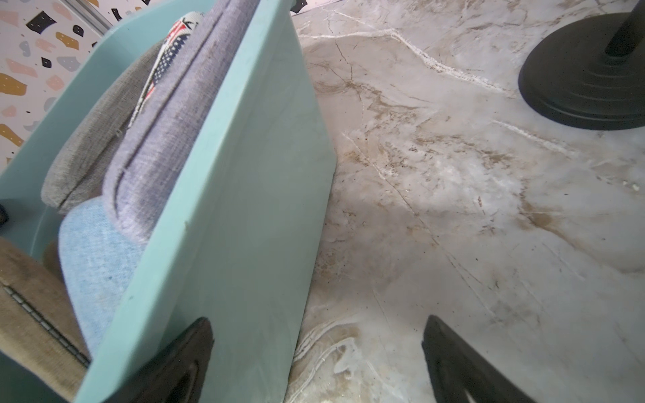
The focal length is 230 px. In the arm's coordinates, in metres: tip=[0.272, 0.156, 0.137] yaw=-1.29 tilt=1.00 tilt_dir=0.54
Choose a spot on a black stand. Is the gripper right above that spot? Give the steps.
Black stand: pixel (581, 81)
Spot straight below the gripper: (371, 329)
Offset right in the picture ≈ 0.201 m
Offset up in the picture ≈ 0.177 m
Picture right, in the arm's axes = (cos(yaw), sin(yaw)) = (cos(-1.29), sin(-1.29)) = (0.277, -0.961)
Picture up, in the arm's axes = (-sin(yaw), cos(yaw)) = (0.961, 0.277)
Move = offset right × picture right + offset up × picture up = 0.201 × (0.277, -0.961) + 0.177 × (0.961, 0.277) = (0.226, -0.144) m
New position = tip + move = (0.272, 0.156) + (0.226, -0.144) = (0.498, 0.012) m
Length of the move = √(0.226² + (-0.144)²) = 0.268 m
Lined up (within 0.02 m)? 0.268 ≥ 0.02, so no
